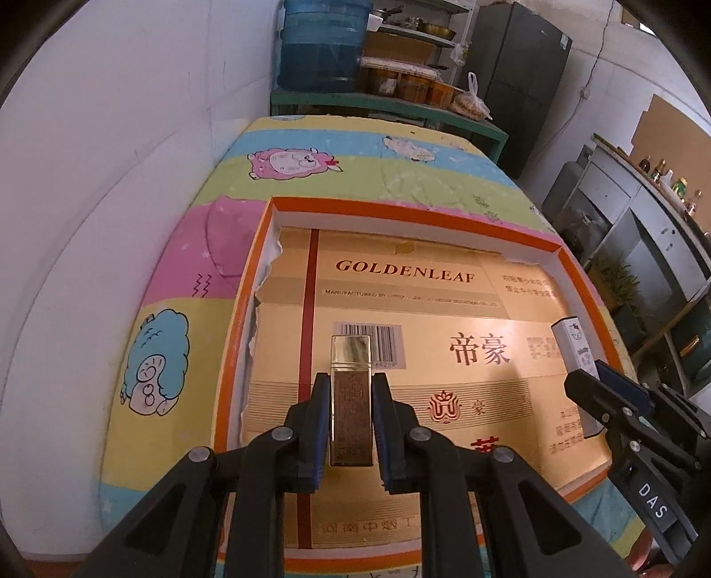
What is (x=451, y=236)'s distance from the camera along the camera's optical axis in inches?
8.97

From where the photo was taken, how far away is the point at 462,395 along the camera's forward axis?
0.491 ft

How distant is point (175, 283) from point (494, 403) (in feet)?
0.777

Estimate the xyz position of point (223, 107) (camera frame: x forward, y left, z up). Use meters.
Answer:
(0.285, 0.190, 0.299)

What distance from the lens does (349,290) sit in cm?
18.5

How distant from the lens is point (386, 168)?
324mm

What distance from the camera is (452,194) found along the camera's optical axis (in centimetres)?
31.0

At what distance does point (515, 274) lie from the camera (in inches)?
8.92

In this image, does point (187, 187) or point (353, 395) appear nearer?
point (353, 395)

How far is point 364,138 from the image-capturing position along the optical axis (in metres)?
0.392

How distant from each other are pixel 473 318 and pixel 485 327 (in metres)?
0.011

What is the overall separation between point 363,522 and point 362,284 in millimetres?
150

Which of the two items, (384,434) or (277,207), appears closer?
(384,434)

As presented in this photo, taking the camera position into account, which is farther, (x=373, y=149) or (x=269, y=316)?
(x=373, y=149)

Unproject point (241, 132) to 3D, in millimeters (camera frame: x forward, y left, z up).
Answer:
(396, 205, 329)

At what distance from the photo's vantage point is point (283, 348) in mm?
152

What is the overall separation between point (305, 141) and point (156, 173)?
256 mm
